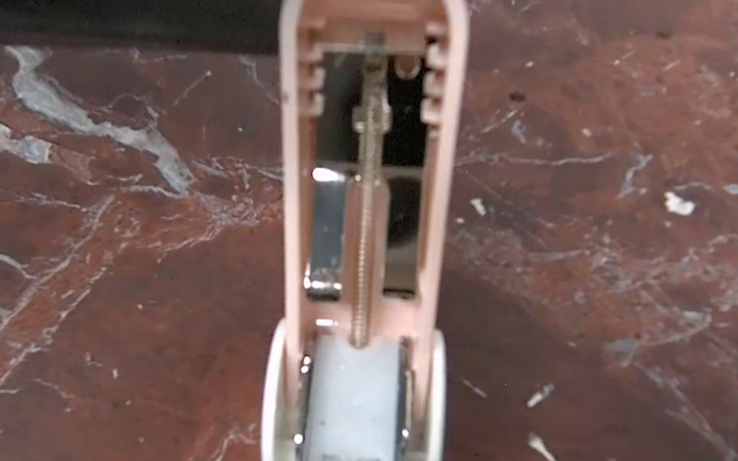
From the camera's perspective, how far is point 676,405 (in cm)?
11.8

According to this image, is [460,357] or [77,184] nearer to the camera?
[460,357]

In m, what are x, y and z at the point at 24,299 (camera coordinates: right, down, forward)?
(-0.082, 0.016, 0.146)

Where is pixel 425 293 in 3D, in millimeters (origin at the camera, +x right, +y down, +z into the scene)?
(7, 8, 87)

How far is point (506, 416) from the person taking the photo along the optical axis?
0.390 ft

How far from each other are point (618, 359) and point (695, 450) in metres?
0.019

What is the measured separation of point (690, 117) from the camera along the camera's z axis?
0.161 meters

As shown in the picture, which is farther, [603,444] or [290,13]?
[603,444]

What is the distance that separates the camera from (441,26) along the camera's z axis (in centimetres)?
7.8

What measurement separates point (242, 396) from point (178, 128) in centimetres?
8.2

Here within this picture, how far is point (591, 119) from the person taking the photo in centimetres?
16.4

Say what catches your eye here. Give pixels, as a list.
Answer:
- raised pink lid (368, 15)

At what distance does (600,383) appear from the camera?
0.122m

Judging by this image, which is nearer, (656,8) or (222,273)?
(222,273)

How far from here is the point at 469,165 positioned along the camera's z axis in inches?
6.24

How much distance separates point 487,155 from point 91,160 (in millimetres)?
105

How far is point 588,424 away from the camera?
117mm
